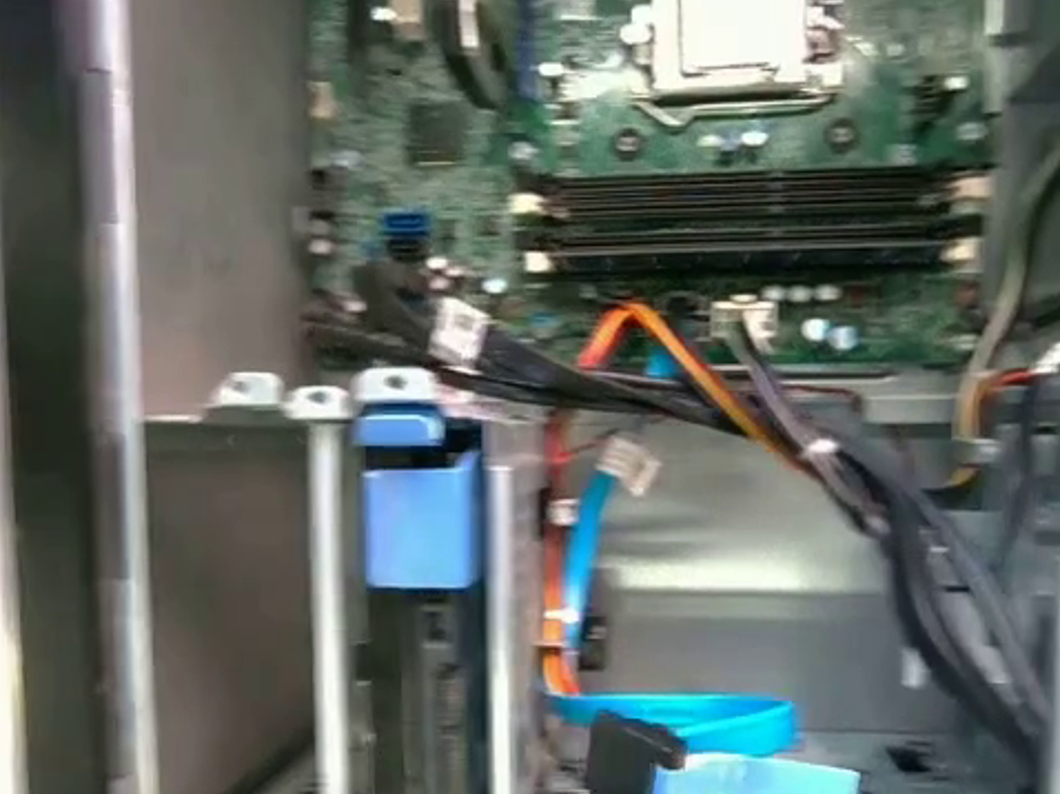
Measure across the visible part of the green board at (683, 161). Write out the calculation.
Physical size ≈ 24.2 cm
Endpoints: (318, 161), (987, 161)
Size in the image = 987 - 318 = 669 px
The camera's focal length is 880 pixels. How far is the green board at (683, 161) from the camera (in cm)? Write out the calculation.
Depth = focal length * physical size / size in the image = 880 * 24.2 / 669 = 31.8 cm
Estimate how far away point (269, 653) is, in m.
0.301
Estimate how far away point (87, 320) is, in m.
0.182
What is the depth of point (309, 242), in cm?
33.1
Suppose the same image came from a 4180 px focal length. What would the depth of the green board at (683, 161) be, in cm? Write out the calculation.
Depth = focal length * physical size / size in the image = 4180 * 24.2 / 669 = 151.2 cm
